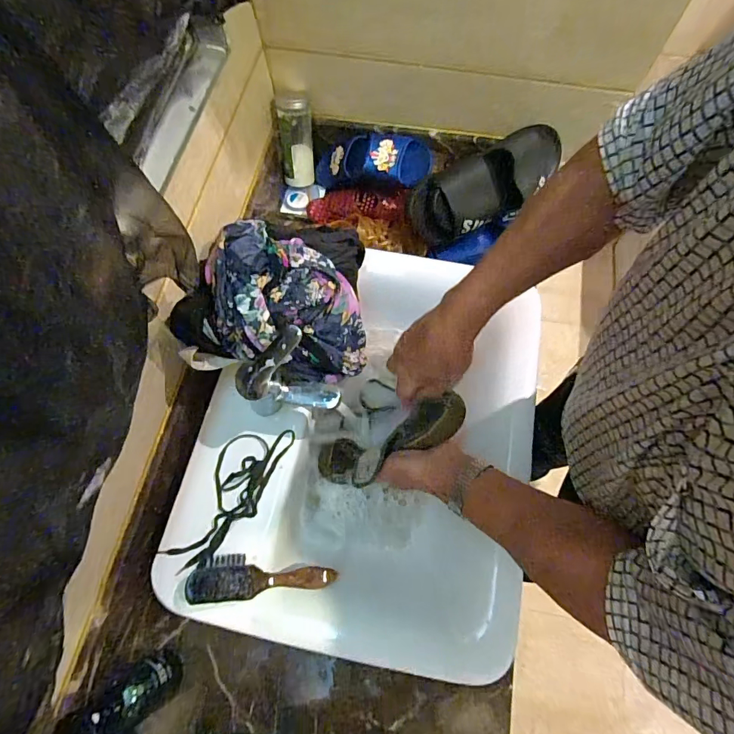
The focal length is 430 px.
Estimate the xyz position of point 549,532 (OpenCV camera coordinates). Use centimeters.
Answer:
(18.1, 16.4, 42.8)

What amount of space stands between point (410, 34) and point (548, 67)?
227 millimetres

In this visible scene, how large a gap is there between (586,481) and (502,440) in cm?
17.1

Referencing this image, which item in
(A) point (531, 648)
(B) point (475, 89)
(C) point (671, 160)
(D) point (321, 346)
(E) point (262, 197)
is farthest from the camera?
(A) point (531, 648)

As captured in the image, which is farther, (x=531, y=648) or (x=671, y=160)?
(x=531, y=648)

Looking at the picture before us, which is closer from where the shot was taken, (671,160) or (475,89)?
(671,160)

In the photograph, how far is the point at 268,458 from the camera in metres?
0.592

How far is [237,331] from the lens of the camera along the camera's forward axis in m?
0.518

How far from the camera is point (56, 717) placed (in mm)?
496

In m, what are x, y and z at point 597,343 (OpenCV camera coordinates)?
(0.227, -0.023, 0.419)

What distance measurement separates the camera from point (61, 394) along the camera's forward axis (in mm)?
357

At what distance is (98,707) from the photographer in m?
0.545

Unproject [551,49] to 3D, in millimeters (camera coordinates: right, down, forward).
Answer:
(287, -492, 650)

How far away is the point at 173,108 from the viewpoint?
48.0 centimetres

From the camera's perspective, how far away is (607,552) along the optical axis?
39.2cm

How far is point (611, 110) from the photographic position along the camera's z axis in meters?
0.723

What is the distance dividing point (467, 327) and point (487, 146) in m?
0.487

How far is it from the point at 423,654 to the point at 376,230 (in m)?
0.621

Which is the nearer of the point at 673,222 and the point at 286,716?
the point at 673,222

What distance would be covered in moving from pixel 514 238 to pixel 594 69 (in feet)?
1.547

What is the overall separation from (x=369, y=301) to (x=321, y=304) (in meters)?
0.207

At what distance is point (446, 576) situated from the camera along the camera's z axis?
0.605 meters

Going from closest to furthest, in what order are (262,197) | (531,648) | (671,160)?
(671,160), (262,197), (531,648)
